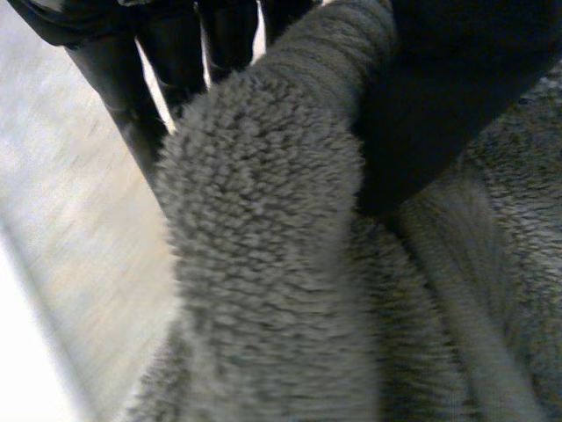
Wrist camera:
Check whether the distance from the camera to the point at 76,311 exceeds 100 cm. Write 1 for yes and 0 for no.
0
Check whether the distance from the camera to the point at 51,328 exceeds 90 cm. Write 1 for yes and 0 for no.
0
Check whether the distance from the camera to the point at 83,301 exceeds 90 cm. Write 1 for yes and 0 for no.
0
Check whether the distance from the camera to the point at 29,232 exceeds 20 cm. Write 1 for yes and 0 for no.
1
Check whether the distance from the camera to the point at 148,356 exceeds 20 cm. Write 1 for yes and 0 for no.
1
